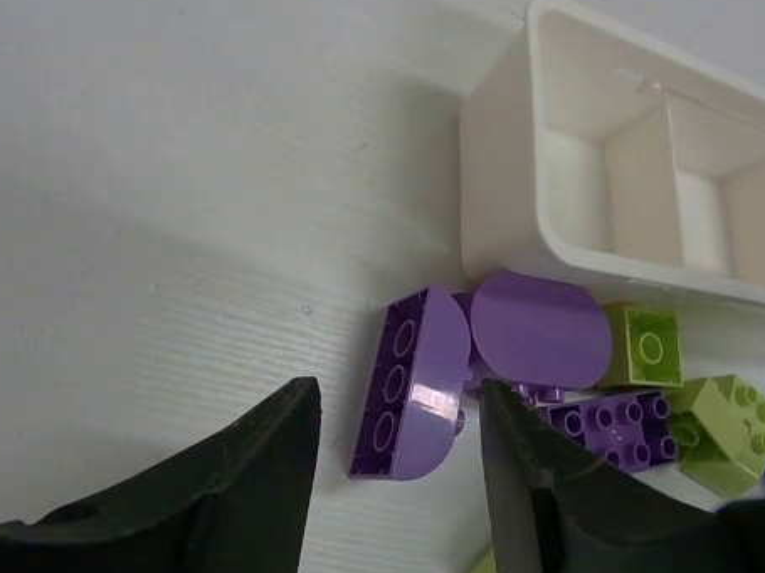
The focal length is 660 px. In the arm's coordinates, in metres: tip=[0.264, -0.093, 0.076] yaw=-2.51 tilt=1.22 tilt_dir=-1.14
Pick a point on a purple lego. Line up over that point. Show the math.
Purple lego: pixel (414, 419)
Where the gripper would land: (302, 428)
Error right in the picture: about 0.025 m
Error up in the picture: about 0.000 m
Picture right, in the arm's axes = (cos(yaw), sin(yaw)) = (cos(-2.51), sin(-2.51)) = (-0.807, -0.590)
Picture up, in the arm's axes = (-sin(yaw), cos(yaw)) = (0.590, -0.807)
Move = error right * picture right + error up * picture up = 0.025 * (-0.807, -0.590) + 0.000 * (0.590, -0.807) = (-0.020, -0.015) m
Goal = tip + move = (0.264, -0.093) + (-0.020, -0.015) = (0.244, -0.108) m
Length of the move = sqrt((-0.020)^2 + (-0.015)^2) = 0.025 m
Lined up before the move (within 0.02 m)? 0.025 >= 0.02, so no
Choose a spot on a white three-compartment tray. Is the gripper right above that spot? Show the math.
White three-compartment tray: pixel (629, 172)
Where the gripper would land: (302, 428)
Error right in the picture: about 0.137 m
Error up in the picture: about 0.118 m
Picture right, in the arm's axes = (cos(yaw), sin(yaw)) = (cos(-2.51), sin(-2.51)) = (-0.807, -0.590)
Picture up, in the arm's axes = (-sin(yaw), cos(yaw)) = (0.590, -0.807)
Move = error right * picture right + error up * picture up = 0.137 * (-0.807, -0.590) + 0.118 * (0.590, -0.807) = (-0.041, -0.176) m
Goal = tip + move = (0.264, -0.093) + (-0.041, -0.176) = (0.223, -0.269) m
Length of the move = sqrt((-0.041)^2 + (-0.176)^2) = 0.181 m
Lined up (within 0.02 m)? 0.181 >= 0.02, so no
